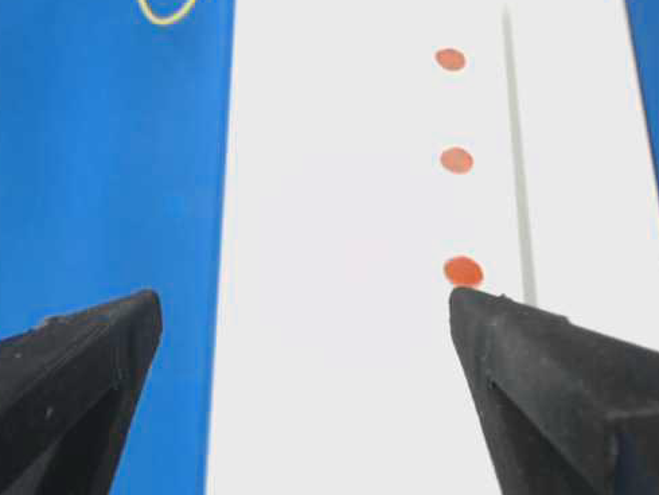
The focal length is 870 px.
The distance from the camera to the spot at (557,80) is 46.9 cm.
The distance from the camera to the spot at (505,249) is 41.8 cm.
The distance from the camera to the spot at (281,374) is 38.1 cm.
